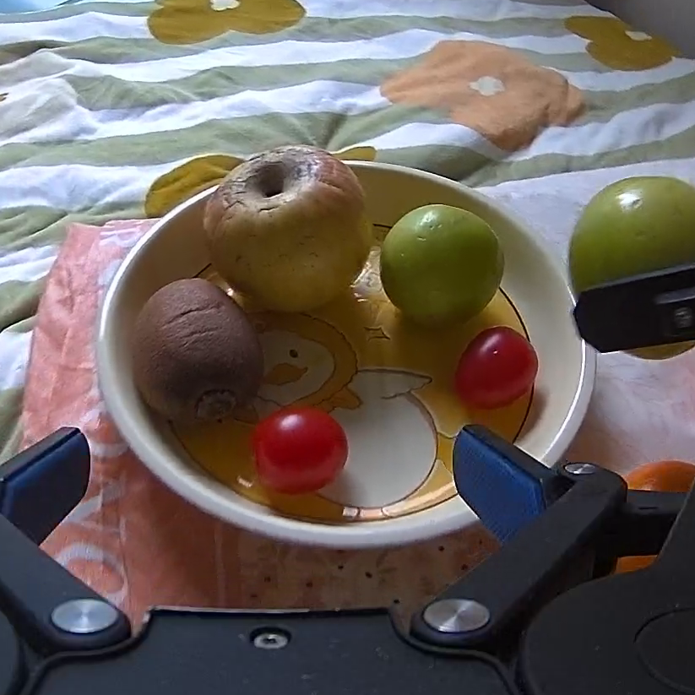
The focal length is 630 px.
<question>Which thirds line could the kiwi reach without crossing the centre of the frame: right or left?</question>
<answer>left</answer>
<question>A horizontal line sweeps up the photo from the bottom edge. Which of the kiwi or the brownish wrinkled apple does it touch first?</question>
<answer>the kiwi</answer>
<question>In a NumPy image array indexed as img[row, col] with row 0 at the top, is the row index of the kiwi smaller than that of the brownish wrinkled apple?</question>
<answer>no</answer>
